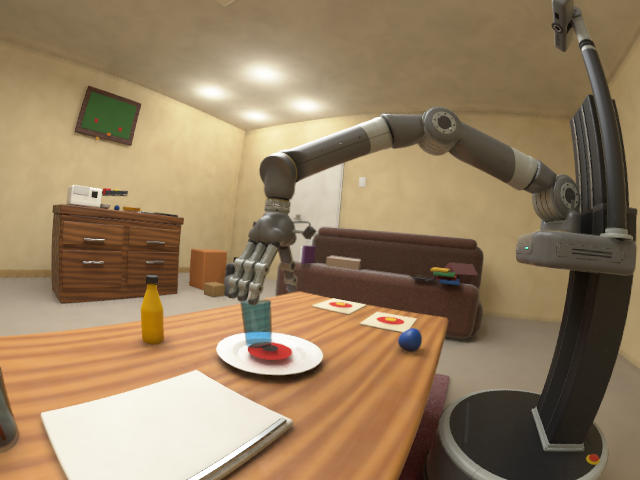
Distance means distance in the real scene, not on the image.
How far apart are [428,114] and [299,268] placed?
2.42 metres

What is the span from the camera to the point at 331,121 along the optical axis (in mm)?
4265

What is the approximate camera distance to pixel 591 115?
17.85 inches

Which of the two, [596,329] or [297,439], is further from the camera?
[596,329]

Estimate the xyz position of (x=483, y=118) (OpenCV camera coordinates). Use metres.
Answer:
(2.206, -1.639, 3.164)

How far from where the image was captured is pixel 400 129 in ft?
1.95

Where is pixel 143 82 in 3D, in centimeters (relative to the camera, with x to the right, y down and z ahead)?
(-246.2, -219.7, 301.5)

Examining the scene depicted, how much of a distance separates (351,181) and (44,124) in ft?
13.97

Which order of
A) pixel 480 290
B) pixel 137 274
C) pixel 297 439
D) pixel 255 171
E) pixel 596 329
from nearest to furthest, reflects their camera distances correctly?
pixel 297 439
pixel 596 329
pixel 137 274
pixel 480 290
pixel 255 171

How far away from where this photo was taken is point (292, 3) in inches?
70.70

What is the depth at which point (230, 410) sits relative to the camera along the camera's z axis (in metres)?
0.38

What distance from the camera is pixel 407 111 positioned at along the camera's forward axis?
3678 millimetres

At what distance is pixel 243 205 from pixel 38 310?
154.78 inches

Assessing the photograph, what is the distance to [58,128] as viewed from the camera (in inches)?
86.69

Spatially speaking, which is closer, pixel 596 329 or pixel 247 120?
pixel 596 329

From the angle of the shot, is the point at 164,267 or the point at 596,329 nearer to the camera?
the point at 596,329

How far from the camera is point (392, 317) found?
3.605 feet

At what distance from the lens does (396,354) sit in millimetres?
728

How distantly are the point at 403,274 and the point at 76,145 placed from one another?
14.138ft

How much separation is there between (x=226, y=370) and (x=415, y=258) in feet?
9.31

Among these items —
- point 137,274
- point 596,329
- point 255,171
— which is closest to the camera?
point 596,329

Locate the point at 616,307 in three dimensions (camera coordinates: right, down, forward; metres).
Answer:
(0.720, 0.164, 0.406)

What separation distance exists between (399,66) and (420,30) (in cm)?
65.7
